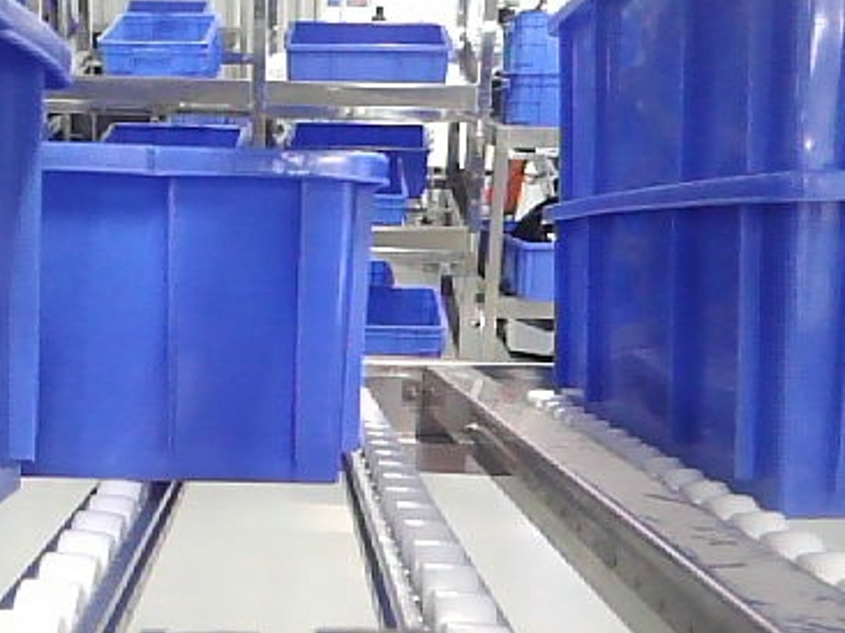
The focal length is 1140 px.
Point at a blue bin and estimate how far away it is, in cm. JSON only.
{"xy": [213, 264], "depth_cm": 57.4}
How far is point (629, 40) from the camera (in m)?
0.79
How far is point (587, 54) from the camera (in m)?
0.89
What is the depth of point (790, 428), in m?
0.57
